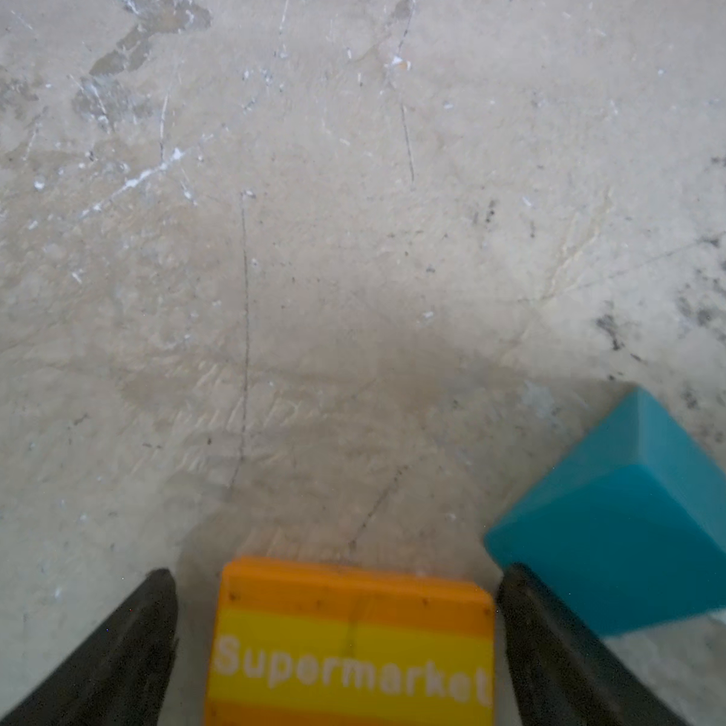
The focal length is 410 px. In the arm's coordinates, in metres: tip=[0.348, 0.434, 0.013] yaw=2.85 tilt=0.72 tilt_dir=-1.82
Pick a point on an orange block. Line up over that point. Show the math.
Orange block: at (351, 642)
Where the gripper would land: (332, 593)
Error right in the image ≈ 0.004 m
Error up in the image ≈ -0.006 m
Image right, in the arm's axes = (cos(yaw), sin(yaw)) = (cos(2.85), sin(2.85)) = (-0.958, 0.287)
Image up, in the arm's axes = (-sin(yaw), cos(yaw)) = (-0.287, -0.958)
Move = error right × image right + error up × image up = 0.004 × (-0.958, 0.287) + (-0.006) × (-0.287, -0.958) = (-0.002, 0.007) m
Target = tip + move = (0.348, 0.434) + (-0.002, 0.007) = (0.346, 0.441) m
Length of the move = √((-0.002)² + 0.007²) = 0.007 m
Lined up before moving (within 0.02 m)? 0.007 < 0.02, so yes
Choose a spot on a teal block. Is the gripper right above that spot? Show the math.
Teal block: at (630, 522)
Where the gripper would land: (332, 593)
Error right in the image ≈ 0.059 m
Error up in the image ≈ 0.016 m
Image right, in the arm's axes = (cos(yaw), sin(yaw)) = (cos(2.85), sin(2.85)) = (-0.958, 0.287)
Image up, in the arm's axes = (-sin(yaw), cos(yaw)) = (-0.287, -0.958)
Move = error right × image right + error up × image up = 0.059 × (-0.958, 0.287) + 0.016 × (-0.287, -0.958) = (-0.061, 0.002) m
Target = tip + move = (0.348, 0.434) + (-0.061, 0.002) = (0.287, 0.436) m
Length of the move = √((-0.061)² + 0.002²) = 0.061 m
Lined up (within 0.02 m)? 0.061 ≥ 0.02, so no
